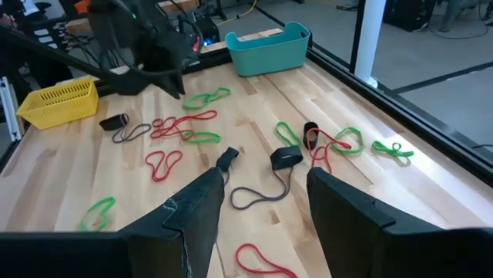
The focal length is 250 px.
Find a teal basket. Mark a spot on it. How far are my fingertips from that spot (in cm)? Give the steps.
Where the fingertips would meet: pixel (269, 180), depth ≈ 10.9 cm
Teal basket: pixel (274, 53), depth ≈ 59.3 cm
Ahead = object depth - fingertip depth = 59.3 - 10.9 = 48.4 cm
Right of the fingertips ≈ 6.0 cm
Down from the fingertips ≈ -21.8 cm
Total distance = √(ahead² + right² + down²) = √(48.4² + 6.0² + (-21.8)²) = 53.4 cm
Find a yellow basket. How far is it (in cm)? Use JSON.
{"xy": [62, 103], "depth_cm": 54.7}
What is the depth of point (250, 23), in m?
3.19
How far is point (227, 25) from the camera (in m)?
3.22
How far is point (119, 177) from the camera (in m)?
0.42
